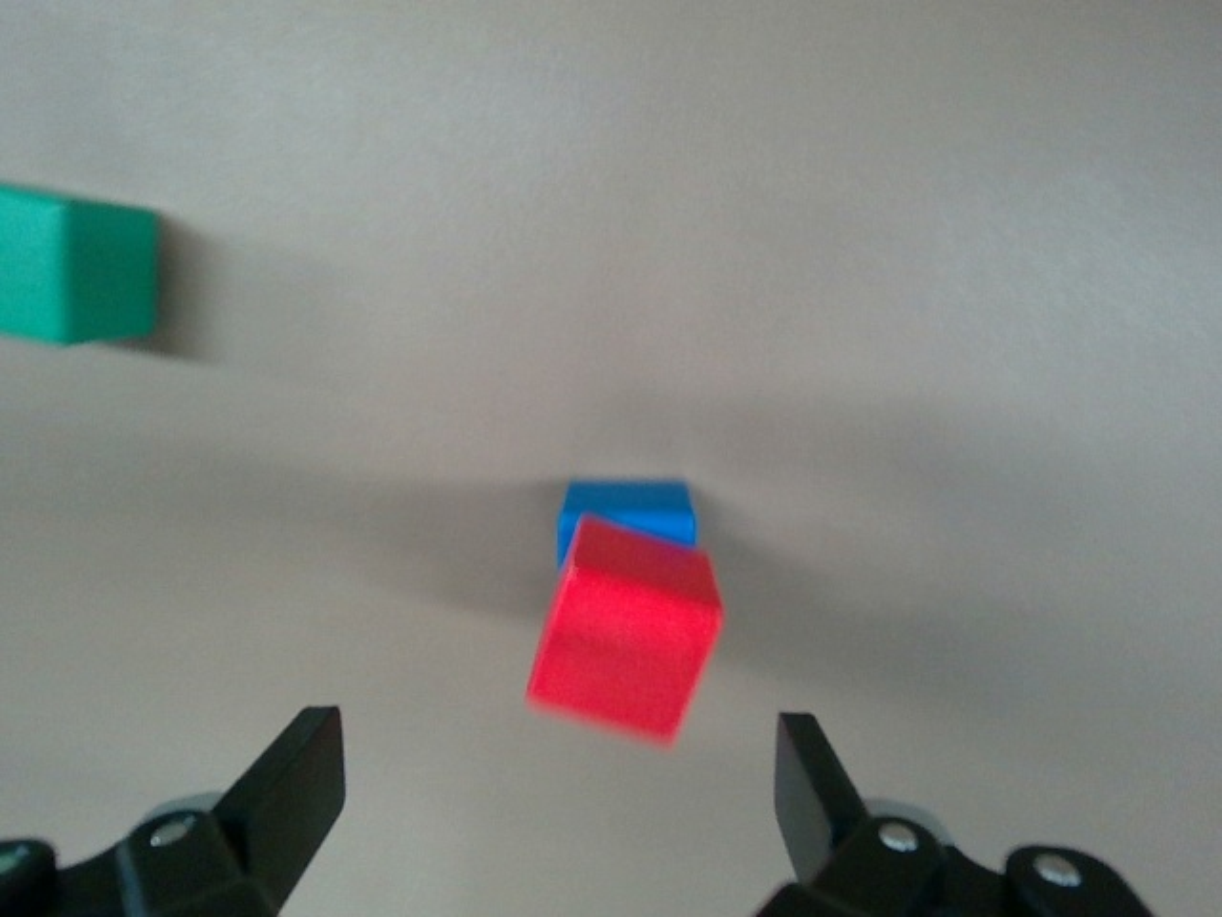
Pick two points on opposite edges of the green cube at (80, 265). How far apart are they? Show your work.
Real size ≈ 4.9 cm
Opposite edges: (80, 197), (80, 342)
Apparent size = 342 - 197 = 145 px
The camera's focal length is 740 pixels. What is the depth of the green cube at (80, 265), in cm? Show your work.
Depth = focal length × real size / apparent size = 740 × 4.9 / 145 = 25.0 cm
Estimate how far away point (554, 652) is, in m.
0.23
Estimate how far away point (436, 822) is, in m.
0.35
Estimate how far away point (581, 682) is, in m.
0.23
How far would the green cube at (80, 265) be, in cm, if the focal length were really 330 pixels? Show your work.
Depth = focal length × real size / apparent size = 330 × 4.9 / 145 = 11.2 cm
